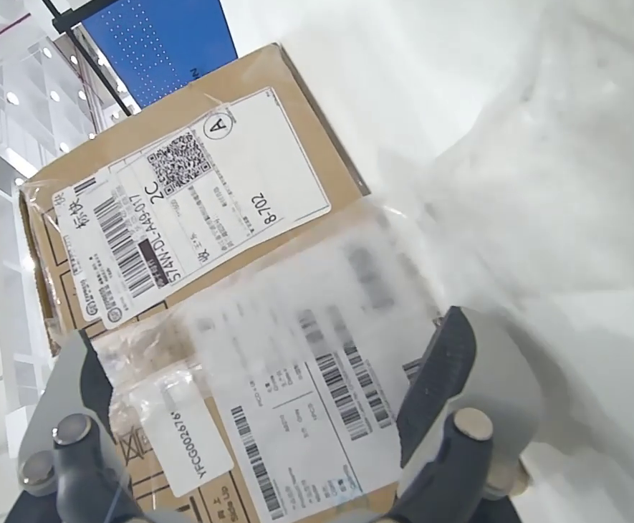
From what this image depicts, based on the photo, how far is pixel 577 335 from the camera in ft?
0.236

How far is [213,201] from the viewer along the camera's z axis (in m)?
0.162

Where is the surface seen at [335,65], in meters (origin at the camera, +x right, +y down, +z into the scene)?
(0.006, -0.067, 0.125)

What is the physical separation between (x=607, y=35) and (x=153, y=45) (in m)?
2.432

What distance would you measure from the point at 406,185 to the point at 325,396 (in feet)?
0.273

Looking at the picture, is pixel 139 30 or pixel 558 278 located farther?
pixel 139 30

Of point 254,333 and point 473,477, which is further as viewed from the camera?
point 254,333

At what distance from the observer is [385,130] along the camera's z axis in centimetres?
11.1

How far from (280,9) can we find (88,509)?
0.183 meters

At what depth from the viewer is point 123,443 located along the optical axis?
0.133 meters

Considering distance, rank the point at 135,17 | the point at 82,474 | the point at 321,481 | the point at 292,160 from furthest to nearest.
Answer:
the point at 135,17 → the point at 292,160 → the point at 321,481 → the point at 82,474

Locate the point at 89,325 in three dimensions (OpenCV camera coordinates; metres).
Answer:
(-0.107, 0.031, 0.150)

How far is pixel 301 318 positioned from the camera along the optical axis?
13.9 centimetres

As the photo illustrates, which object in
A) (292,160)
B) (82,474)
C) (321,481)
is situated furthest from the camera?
(292,160)

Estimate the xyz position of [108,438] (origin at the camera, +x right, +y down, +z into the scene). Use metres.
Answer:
(-0.050, 0.043, 0.074)

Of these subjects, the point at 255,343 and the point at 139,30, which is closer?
the point at 255,343

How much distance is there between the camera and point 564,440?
93 millimetres

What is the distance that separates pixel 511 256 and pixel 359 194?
8.1 cm

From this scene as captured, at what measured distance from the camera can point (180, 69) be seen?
2.119m

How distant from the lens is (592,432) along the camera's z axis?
81mm

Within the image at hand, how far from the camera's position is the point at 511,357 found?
0.279 feet

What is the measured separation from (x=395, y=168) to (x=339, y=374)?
0.255 feet

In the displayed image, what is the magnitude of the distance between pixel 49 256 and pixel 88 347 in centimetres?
9.7
